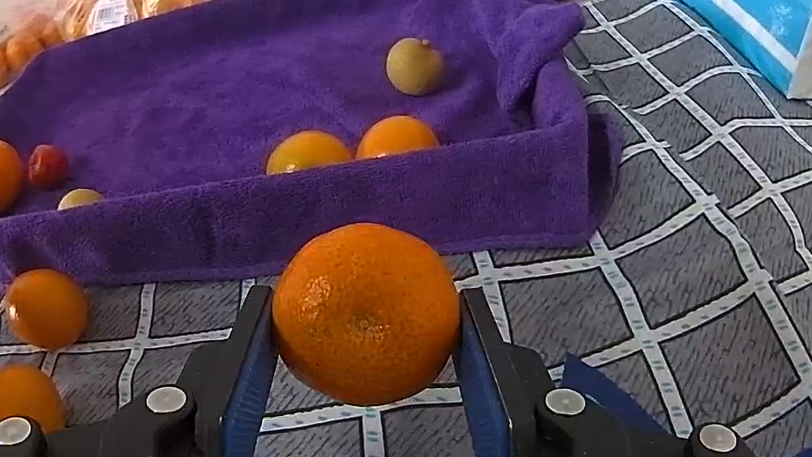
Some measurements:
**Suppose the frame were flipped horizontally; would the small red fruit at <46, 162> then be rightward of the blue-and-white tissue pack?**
yes

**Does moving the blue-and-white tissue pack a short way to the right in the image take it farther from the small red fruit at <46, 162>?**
yes

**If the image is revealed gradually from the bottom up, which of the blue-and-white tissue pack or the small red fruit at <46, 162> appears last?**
the blue-and-white tissue pack

